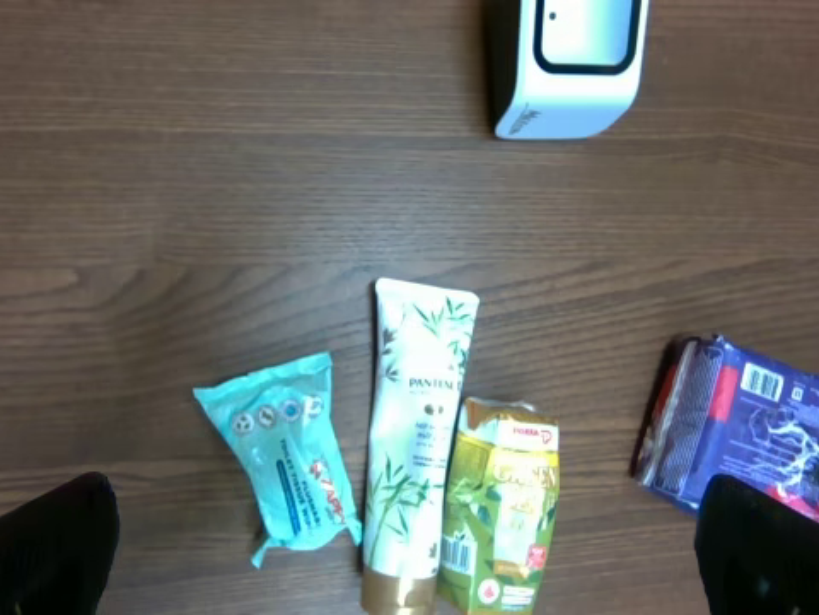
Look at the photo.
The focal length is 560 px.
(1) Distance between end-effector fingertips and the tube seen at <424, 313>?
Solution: 28.1 cm
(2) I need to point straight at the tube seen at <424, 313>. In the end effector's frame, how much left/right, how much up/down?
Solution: 1.7 cm right, 9.5 cm down
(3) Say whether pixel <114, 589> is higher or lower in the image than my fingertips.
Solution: lower
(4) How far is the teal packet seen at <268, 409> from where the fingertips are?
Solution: 26.1 cm
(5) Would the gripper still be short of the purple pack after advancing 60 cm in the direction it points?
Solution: no
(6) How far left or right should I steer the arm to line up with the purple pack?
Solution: 24.8 cm right
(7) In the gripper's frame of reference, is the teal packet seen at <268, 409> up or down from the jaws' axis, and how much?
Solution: 13.4 cm down
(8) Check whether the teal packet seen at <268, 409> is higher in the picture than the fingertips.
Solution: yes
